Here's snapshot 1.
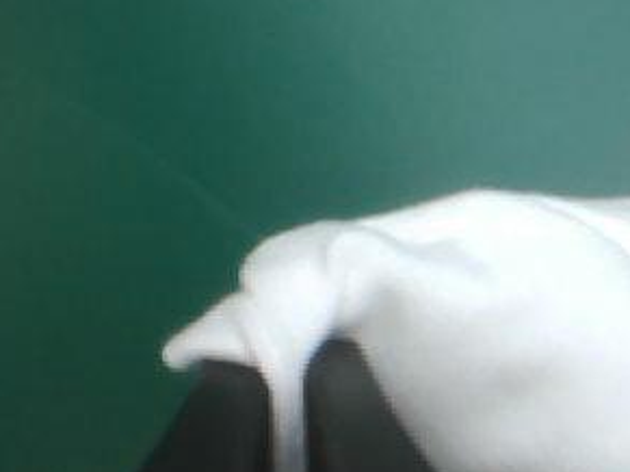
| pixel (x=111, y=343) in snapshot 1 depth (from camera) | 26cm. |
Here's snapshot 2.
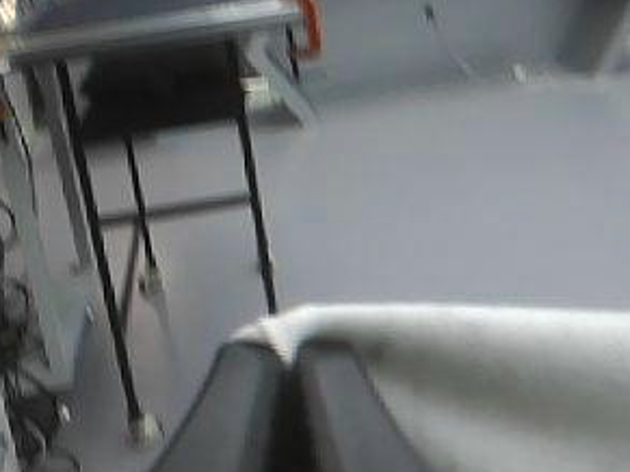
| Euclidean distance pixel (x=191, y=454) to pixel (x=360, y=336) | 5cm. |
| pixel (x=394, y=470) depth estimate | 9cm. |
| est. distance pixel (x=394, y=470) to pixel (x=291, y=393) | 2cm. |
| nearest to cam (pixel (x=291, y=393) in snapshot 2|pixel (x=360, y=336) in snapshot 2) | Pixel (x=291, y=393) in snapshot 2. |
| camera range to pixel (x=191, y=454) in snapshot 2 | 9cm. |
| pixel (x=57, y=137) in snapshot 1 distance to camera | 26cm. |
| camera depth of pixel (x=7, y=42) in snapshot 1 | 27cm. |
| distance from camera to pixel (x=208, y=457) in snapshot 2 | 9cm. |
